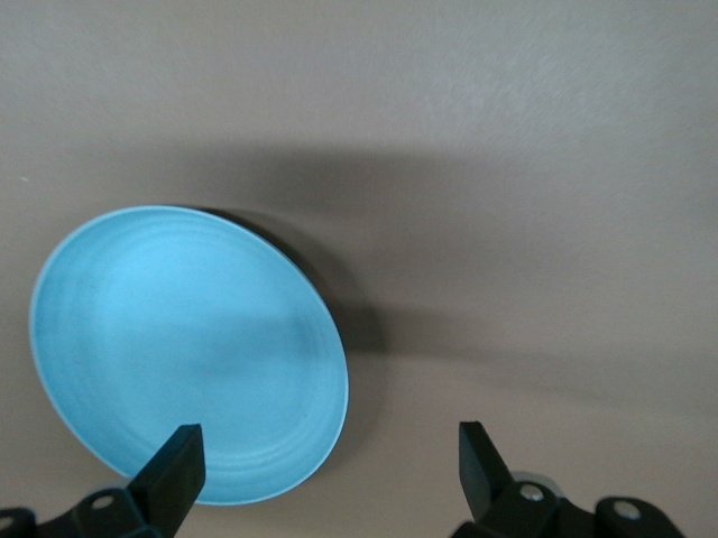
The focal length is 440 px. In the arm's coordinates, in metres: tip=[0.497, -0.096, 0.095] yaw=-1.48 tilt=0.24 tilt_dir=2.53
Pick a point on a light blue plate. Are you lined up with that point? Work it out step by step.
Light blue plate: pixel (173, 319)
Spot straight below the gripper: (368, 320)
Error right in the picture ≈ -0.127 m
Error up in the picture ≈ -0.007 m
Picture right, in the arm's axes = (cos(yaw), sin(yaw)) = (cos(-1.48), sin(-1.48)) = (0.091, -0.996)
Picture up, in the arm's axes = (-sin(yaw), cos(yaw)) = (0.996, 0.091)
Move = error right · picture right + error up · picture up = -0.127 · (0.091, -0.996) + (-0.007) · (0.996, 0.091) = (-0.019, 0.126) m
Target = tip + move = (0.497, -0.096) + (-0.019, 0.126) = (0.478, 0.030) m
Length of the move = √((-0.019)² + 0.126²) = 0.127 m
Lined up (within 0.02 m)? 0.127 ≥ 0.02, so no
